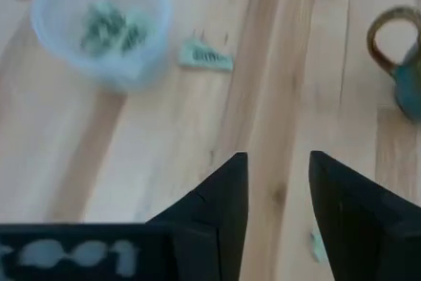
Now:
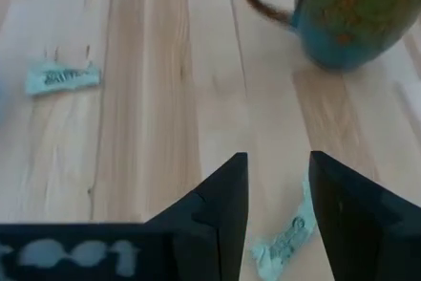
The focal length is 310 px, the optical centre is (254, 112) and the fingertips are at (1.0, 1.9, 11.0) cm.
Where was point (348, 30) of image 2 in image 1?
out of view
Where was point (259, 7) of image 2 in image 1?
[375, 56]
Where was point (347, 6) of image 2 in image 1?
out of view
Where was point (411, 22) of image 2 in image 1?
out of view
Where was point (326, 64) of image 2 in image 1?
[408, 113]
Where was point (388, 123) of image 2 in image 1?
out of view
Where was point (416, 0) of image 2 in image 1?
out of view
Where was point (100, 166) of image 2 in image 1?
[221, 135]
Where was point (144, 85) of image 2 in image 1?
[263, 83]
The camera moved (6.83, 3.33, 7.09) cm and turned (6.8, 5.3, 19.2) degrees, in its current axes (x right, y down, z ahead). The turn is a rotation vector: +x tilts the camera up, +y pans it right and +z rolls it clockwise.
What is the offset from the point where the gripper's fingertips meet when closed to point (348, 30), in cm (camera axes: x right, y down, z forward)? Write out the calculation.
Match in image 1: out of view, so can't triangulate
Estimated depth ~ 21.7 cm
Right of the camera = (x - centre x) * depth / focal length = (348 - 254) * 21.7 / 310 = 6.6 cm
Down from the camera = (y - centre y) * depth / focal length = (30 - 112) * 21.7 / 310 = -5.7 cm
Offset = (right, down, depth) - fingertips = (6.6, -5.7, 21.7) - (1.0, 1.9, 11.0) = (5.6, -7.6, 10.7) cm
Between the fingers? no
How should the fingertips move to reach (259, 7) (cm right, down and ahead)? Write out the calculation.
Match in image 1: (375, 56)
Lens distortion: small
Corrected for the turn = (375, 56) rotated by (-6.8, -5.3, -19.2) degrees = (324, 64)
Shift in x = 324 - 259 = 65 px
Pixels from centre = 324 - 254 = 70 px
Depth = (focal length * move right - pixels from centre * move ahead) / shift = (310 * 6.83 - 70 * 7.09) / 65 = (2117.3 - 496.3) / 65 = 1621 / 65 = 24.9 cm
Right of the camera = (x - centre x) * depth / focal length = (259 - 254) * 24.9 / 310 = 0.4 cm
Down from the camera = (y - centre y) * depth / focal length = (7 - 112) * 24.9 / 310 = -8.4 cm
Offset = (right, down, depth) - fingertips = (0.4, -8.4, 24.9) - (1.0, 1.9, 11.0) = (-0.6, -10.3, 13.9) cm
Between the fingers? no
